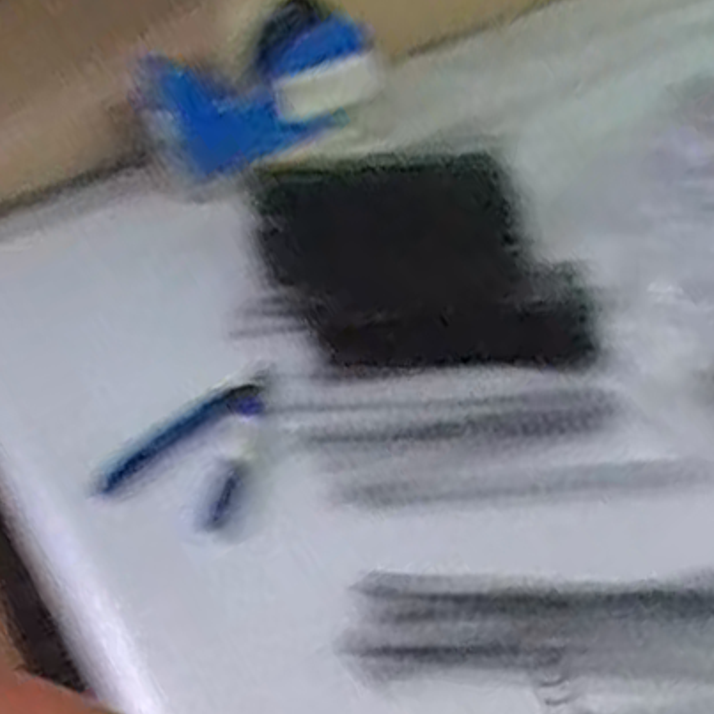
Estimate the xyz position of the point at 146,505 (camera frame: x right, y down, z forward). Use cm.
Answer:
(-10.0, 7.1, 56.7)

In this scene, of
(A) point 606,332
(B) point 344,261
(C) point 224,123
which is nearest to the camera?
(A) point 606,332

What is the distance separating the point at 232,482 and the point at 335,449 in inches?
2.14

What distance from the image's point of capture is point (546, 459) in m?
0.570

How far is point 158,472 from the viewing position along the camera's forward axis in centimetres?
58.7

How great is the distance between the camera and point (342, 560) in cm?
52.0

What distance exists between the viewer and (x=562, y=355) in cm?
62.8

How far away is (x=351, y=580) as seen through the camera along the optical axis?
514mm

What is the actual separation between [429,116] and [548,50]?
111mm

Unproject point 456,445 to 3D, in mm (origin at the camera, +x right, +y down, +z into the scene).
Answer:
(49, 44, 585)

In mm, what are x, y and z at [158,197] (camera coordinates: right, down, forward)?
(-135, -108, 828)

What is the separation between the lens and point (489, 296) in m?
0.690

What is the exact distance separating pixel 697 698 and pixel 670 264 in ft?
0.811

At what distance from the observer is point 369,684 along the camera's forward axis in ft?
1.532

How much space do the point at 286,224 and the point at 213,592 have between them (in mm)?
306

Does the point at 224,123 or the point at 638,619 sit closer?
the point at 638,619

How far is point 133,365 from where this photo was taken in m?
0.862

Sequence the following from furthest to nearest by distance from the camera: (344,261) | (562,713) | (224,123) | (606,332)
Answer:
1. (224,123)
2. (344,261)
3. (606,332)
4. (562,713)

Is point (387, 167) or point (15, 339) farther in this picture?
point (15, 339)

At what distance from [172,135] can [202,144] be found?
0.066 ft

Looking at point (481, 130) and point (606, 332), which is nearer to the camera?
point (606, 332)

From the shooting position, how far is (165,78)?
30.88 inches

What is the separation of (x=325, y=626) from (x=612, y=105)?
45.2 cm
